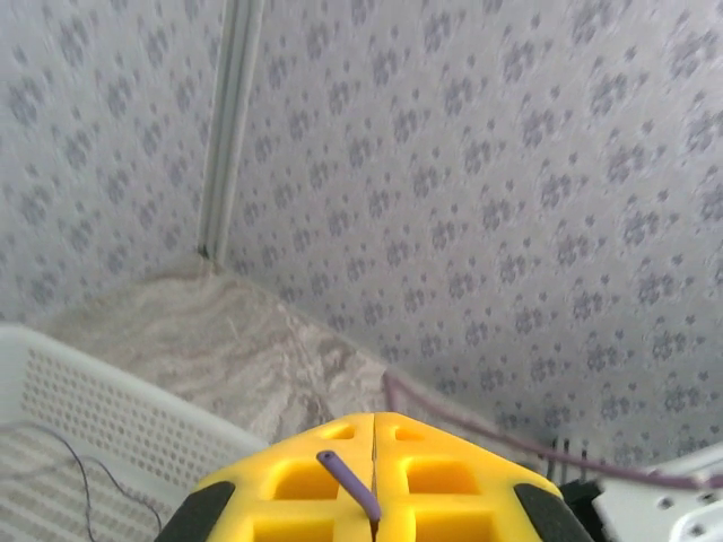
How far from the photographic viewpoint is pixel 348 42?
641 millimetres

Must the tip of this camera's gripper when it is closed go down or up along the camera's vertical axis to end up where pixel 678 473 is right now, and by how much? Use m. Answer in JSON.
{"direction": "down", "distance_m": 0.090}

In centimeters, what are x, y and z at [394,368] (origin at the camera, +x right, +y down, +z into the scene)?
(4.7, 16.3, 74.5)

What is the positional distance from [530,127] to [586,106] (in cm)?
6.9

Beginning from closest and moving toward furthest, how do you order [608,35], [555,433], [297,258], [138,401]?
1. [138,401]
2. [608,35]
3. [555,433]
4. [297,258]

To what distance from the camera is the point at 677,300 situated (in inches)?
22.89

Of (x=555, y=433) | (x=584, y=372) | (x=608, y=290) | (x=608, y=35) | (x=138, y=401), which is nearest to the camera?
(x=138, y=401)

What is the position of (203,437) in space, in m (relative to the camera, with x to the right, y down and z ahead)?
(-0.163, 0.166, 0.440)

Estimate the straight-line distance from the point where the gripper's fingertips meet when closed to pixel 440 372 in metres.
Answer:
0.712

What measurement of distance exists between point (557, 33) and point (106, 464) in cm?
71.0

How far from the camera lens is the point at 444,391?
791mm

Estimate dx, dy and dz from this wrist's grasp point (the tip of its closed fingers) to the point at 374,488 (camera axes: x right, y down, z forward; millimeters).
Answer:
(0, -4, -29)

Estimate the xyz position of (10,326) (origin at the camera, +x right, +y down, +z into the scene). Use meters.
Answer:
(-0.371, 0.057, 0.456)

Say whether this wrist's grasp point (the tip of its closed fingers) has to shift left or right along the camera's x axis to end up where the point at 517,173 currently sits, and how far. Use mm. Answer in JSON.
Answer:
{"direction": "right", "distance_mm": 206}

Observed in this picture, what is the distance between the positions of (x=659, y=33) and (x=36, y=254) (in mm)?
807

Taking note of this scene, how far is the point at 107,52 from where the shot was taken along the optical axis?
54.1 centimetres

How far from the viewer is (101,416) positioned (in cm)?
46.0

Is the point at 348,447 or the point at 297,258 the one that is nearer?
the point at 348,447

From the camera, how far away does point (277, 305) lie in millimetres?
786

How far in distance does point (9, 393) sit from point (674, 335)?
81.3 cm

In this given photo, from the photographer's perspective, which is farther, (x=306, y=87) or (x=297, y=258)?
(x=297, y=258)

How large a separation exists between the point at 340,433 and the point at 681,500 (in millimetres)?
282

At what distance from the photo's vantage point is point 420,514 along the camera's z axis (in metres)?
0.058

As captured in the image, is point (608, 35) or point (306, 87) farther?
point (306, 87)

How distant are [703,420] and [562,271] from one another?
0.289 meters

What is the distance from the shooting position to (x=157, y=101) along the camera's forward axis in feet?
2.093

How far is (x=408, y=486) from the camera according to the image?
69 millimetres
